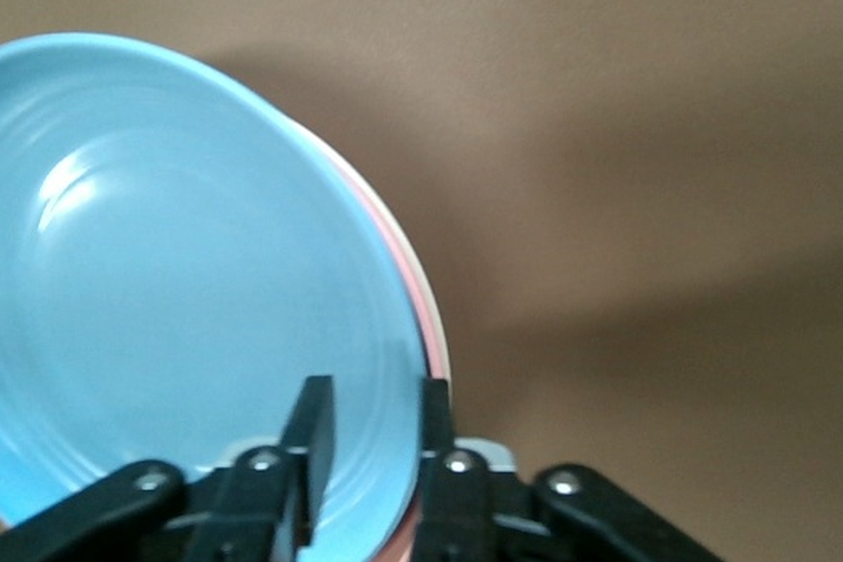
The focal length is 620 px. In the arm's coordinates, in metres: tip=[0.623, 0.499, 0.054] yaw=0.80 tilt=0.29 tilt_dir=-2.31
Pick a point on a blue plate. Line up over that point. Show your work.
Blue plate: pixel (135, 259)
Spot straight below the gripper: (410, 372)
Error right in the image ≈ -0.102 m
Error up in the image ≈ 0.029 m
Image right, in the arm's axes = (cos(yaw), sin(yaw)) = (cos(0.80), sin(0.80)) = (0.697, 0.717)
Image up, in the arm's axes = (-sin(yaw), cos(yaw)) = (-0.717, 0.697)
Move = error right × image right + error up × image up = -0.102 × (0.697, 0.717) + 0.029 × (-0.717, 0.697) = (-0.092, -0.053) m
Target = tip + move = (0.623, 0.499) + (-0.092, -0.053) = (0.531, 0.446) m
Length of the move = √((-0.092)² + (-0.053)²) = 0.106 m
Lined up already (within 0.02 m)? 0.106 ≥ 0.02, so no
